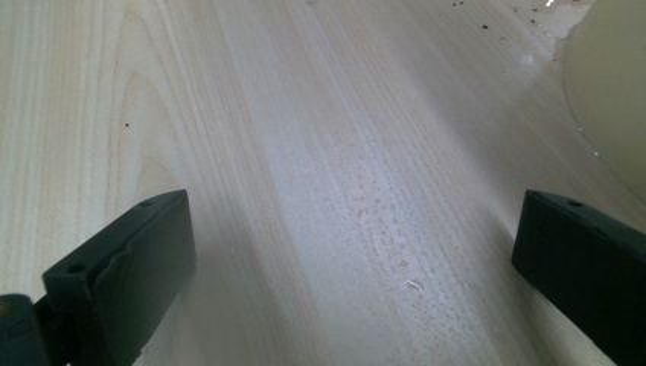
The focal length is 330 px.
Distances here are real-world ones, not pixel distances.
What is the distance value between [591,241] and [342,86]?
3.60 inches

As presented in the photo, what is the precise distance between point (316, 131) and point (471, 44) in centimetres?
7.8

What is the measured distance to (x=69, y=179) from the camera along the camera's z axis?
110 mm

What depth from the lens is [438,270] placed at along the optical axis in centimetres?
9.6

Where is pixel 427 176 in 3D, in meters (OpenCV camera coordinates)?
(0.035, -0.002, 0.110)

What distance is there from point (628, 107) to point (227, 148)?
0.421 feet

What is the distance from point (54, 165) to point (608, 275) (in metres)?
0.16

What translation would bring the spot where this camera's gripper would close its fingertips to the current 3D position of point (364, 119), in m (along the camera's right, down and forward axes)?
(0.007, -0.029, 0.008)

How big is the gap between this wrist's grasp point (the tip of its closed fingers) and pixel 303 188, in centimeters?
1.6

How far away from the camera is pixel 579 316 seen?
7.0 centimetres

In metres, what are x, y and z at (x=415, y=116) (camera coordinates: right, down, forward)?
(0.034, -0.024, 0.121)

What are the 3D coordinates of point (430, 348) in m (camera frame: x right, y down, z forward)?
(0.028, 0.044, 0.087)

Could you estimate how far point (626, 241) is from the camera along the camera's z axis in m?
0.06

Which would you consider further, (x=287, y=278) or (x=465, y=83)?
(x=465, y=83)

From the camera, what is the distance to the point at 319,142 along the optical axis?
0.381 ft

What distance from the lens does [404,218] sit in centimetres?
10.3

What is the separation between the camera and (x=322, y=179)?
109 mm

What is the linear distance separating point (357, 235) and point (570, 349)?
0.06 m

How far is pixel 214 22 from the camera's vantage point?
5.73 inches

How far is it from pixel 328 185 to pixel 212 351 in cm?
5.8

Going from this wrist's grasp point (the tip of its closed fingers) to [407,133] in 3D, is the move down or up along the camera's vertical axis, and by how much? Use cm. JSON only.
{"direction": "up", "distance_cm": 2.4}

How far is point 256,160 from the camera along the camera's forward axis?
11.3 cm

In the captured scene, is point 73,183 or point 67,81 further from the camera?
point 67,81

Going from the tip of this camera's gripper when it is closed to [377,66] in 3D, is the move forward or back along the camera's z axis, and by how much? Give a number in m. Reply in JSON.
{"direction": "forward", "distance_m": 0.020}

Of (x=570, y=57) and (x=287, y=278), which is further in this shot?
(x=570, y=57)
